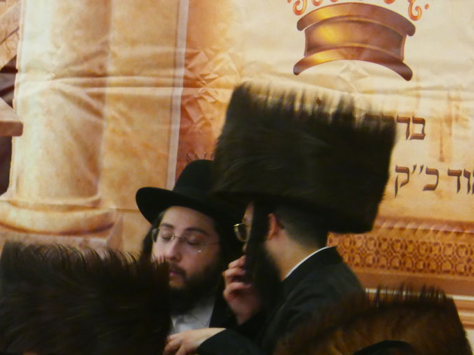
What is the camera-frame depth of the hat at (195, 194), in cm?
1570.0
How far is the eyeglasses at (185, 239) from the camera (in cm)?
1565.0
